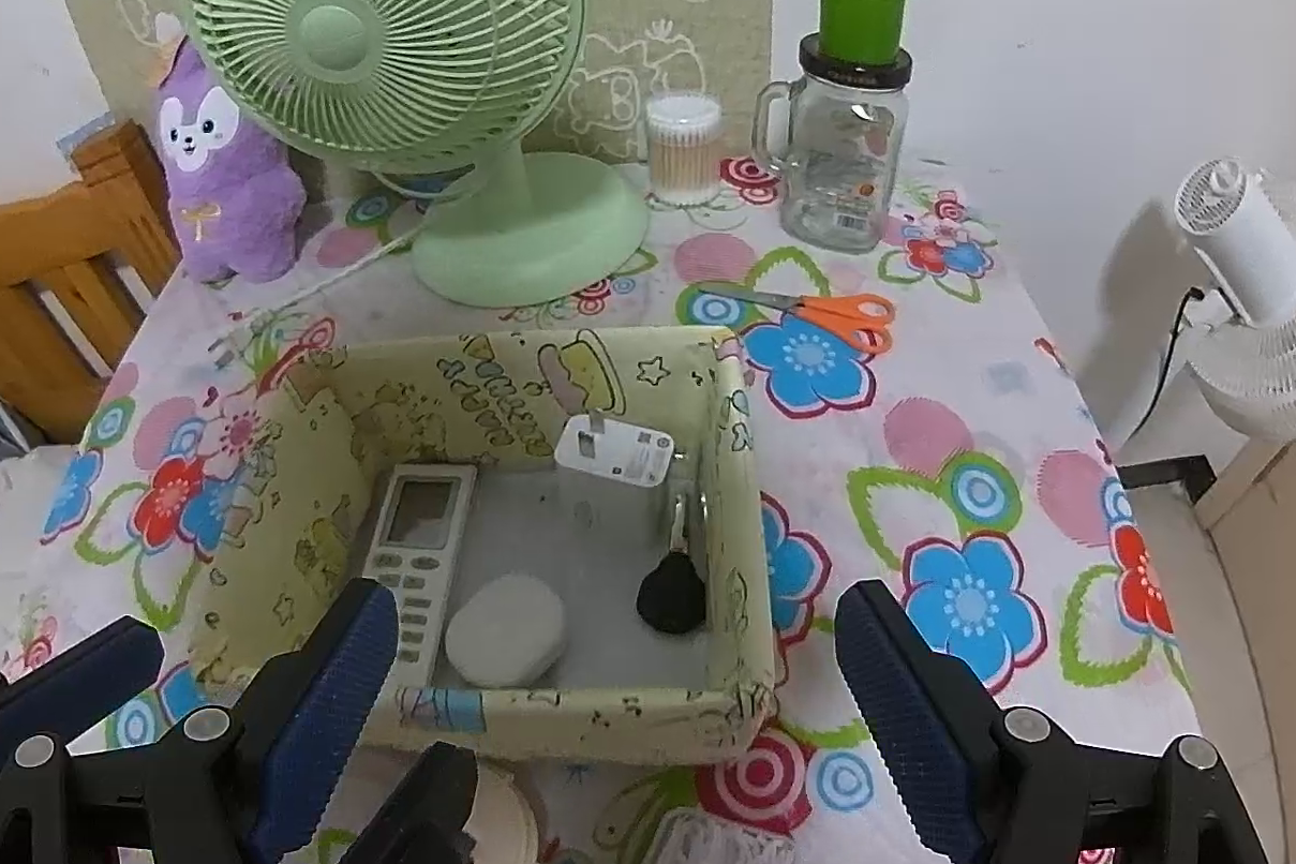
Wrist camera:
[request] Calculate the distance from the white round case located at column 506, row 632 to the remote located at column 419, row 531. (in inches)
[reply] 2.7 in
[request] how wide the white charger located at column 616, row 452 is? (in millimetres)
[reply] 44 mm
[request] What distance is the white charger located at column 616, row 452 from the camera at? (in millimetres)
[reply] 272 mm
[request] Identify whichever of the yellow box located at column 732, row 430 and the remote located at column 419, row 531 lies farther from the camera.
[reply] the remote
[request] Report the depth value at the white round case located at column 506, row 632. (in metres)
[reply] 0.261 m
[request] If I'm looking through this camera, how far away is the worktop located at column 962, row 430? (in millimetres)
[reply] 336 mm
